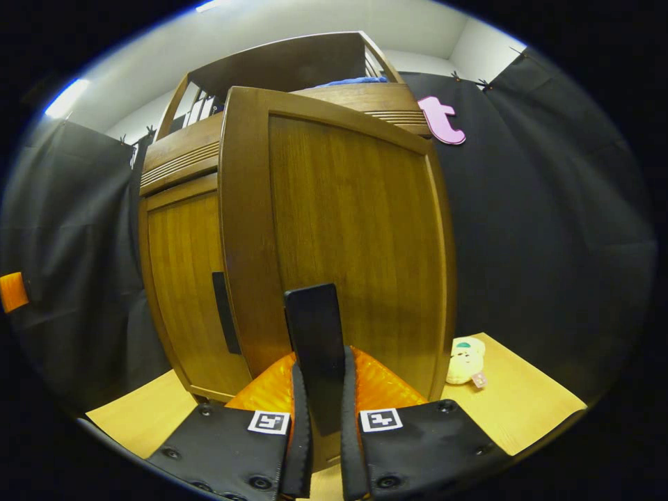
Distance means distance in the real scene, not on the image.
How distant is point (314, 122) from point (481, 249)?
0.693 m

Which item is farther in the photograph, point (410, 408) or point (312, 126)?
point (312, 126)

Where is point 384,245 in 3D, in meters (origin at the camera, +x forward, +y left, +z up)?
(0.197, -0.046, 0.005)

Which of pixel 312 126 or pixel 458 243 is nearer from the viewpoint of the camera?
pixel 312 126

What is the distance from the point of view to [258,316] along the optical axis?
12.6 cm

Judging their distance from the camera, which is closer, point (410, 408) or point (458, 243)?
point (410, 408)

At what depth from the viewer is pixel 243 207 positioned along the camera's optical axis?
12.4 cm

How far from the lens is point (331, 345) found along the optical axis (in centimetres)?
11.6

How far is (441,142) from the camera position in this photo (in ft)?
2.072

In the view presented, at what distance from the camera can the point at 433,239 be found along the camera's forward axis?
238 millimetres

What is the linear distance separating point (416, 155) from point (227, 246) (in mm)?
231

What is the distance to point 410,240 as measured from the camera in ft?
0.711

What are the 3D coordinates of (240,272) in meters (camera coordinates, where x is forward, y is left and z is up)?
(0.121, 0.054, -0.014)

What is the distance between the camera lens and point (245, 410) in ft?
0.209

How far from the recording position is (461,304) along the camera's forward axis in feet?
2.064

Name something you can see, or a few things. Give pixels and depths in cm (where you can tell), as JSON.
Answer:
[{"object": "plush toy", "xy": [465, 360], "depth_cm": 37.1}, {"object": "wooden floor", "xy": [522, 403]}]

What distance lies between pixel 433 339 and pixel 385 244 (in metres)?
0.163

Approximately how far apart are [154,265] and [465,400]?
0.650 m
